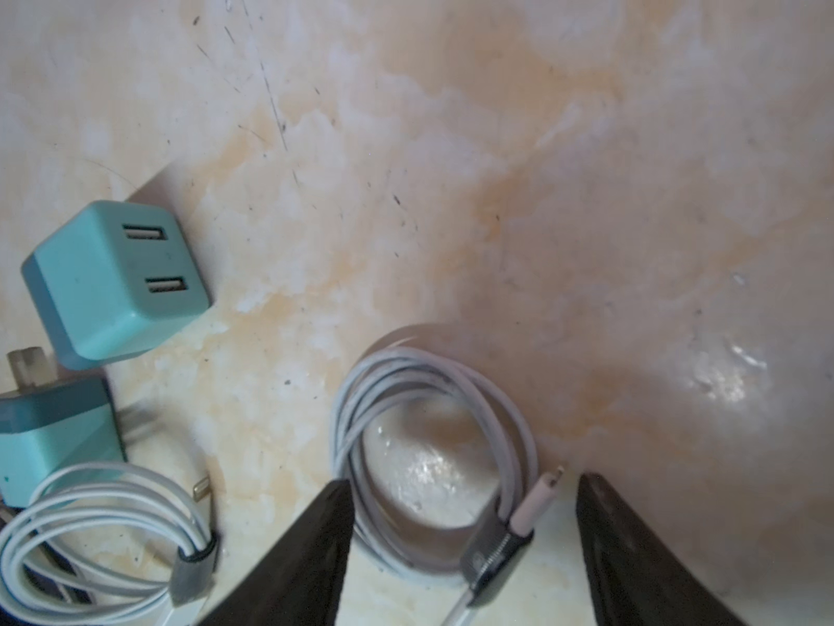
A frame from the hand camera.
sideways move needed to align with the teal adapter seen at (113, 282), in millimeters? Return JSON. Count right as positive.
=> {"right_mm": -112}
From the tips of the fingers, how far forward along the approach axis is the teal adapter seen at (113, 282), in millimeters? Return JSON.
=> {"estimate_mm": 40}
